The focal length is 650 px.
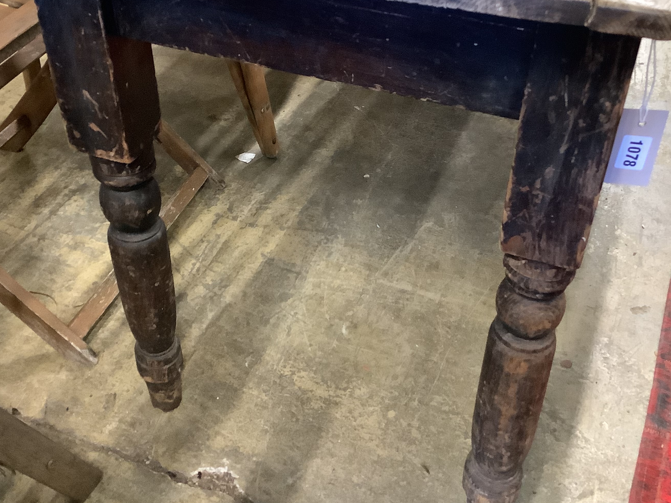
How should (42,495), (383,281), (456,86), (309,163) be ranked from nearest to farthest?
(456,86), (42,495), (383,281), (309,163)

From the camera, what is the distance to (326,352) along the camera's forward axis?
1261 millimetres

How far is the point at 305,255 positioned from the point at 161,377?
1.49 feet

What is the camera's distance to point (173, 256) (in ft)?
4.75

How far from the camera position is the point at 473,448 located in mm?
918

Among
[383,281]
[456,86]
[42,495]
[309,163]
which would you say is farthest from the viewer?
[309,163]

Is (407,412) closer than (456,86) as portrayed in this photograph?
No

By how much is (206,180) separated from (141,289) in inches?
26.6

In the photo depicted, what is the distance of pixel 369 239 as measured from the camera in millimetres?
1469

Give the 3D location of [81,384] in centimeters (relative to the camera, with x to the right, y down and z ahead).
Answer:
(-48, 25, 122)

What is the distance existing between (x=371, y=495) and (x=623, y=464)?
1.38ft

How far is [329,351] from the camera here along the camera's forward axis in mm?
1262

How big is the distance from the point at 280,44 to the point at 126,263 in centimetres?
45

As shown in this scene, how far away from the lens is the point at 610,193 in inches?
62.2

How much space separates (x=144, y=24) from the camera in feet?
2.26

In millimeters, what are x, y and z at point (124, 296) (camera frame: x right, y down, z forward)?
(-325, 70, 988)

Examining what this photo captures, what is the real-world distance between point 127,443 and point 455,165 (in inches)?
39.7

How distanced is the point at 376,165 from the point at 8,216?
2.99ft

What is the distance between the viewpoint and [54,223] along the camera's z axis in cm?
152

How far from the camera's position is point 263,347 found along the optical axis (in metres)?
1.27

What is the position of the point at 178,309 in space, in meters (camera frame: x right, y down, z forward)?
(-0.33, 0.12, 1.34)

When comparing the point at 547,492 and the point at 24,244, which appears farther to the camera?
the point at 24,244

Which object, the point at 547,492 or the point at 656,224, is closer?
the point at 547,492
